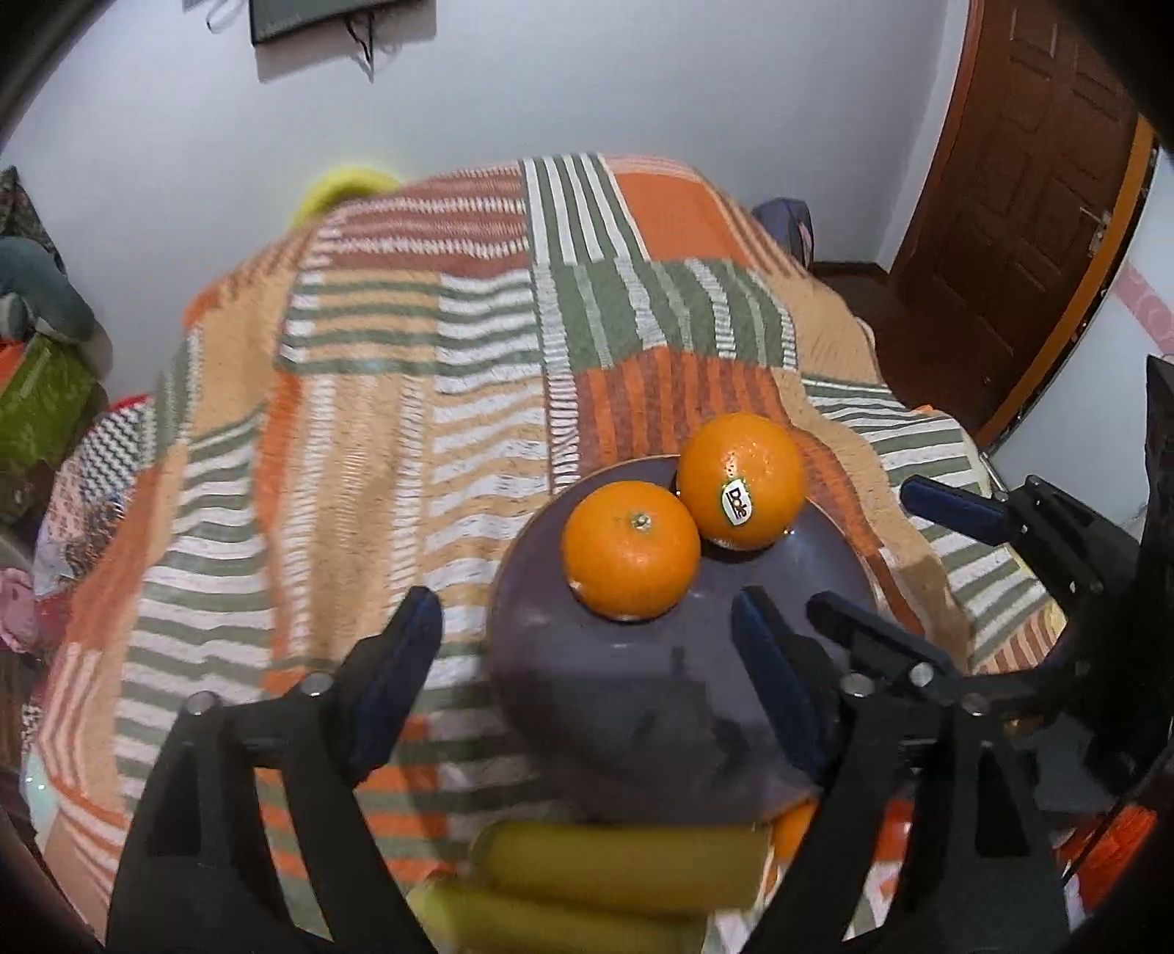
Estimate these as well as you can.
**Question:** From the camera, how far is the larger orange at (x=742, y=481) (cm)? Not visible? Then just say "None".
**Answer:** 19.5cm

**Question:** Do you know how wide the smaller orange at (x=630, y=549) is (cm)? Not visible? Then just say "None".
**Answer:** 6.3cm

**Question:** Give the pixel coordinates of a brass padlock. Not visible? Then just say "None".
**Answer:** None

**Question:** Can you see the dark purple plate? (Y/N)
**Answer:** Y

